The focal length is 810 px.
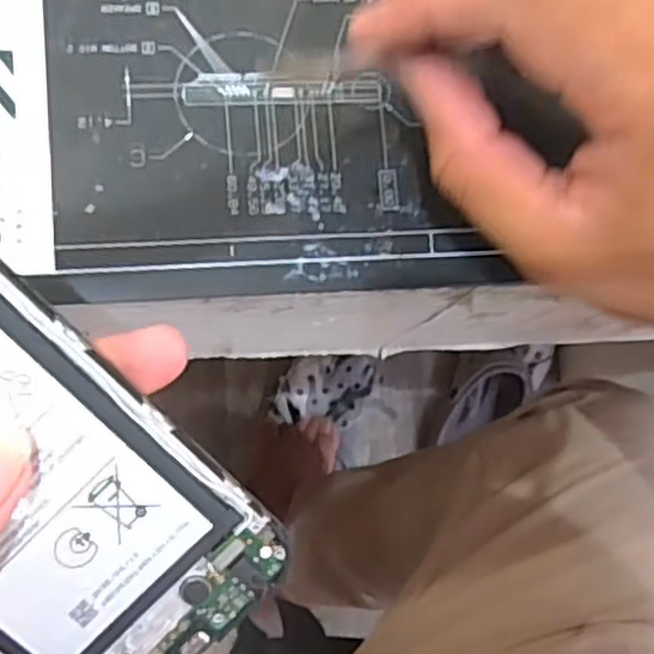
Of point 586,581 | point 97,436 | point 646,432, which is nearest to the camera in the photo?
point 97,436

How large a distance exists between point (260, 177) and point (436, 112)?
66 millimetres

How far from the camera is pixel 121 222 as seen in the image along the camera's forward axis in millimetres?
255

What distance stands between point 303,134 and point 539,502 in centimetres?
32.3

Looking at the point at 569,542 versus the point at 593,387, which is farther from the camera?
the point at 593,387

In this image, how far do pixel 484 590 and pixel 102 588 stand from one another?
1.143ft

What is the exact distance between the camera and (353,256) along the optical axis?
265mm

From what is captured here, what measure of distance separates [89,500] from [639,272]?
0.492ft

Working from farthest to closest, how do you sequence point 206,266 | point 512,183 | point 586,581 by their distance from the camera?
point 586,581, point 206,266, point 512,183

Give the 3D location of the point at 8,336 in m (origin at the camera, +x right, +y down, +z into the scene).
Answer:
(-0.072, 0.002, 0.179)

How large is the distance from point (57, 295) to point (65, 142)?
5.0 centimetres

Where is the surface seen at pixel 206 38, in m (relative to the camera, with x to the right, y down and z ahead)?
(-0.040, -0.093, 0.271)

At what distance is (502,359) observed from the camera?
1.027 meters

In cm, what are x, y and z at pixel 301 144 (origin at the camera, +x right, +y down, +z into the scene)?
(-0.9, -5.9, 27.0)

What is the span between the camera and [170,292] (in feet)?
0.843

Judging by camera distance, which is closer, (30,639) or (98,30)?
(30,639)

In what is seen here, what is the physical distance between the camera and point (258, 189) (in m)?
0.264

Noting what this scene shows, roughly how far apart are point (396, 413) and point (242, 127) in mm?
833

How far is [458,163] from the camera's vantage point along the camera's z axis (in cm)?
22.3

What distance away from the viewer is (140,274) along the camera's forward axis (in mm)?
254

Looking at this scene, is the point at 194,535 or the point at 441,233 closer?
the point at 194,535

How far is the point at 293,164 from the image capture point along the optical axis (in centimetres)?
26.8

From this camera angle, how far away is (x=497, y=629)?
0.474 meters
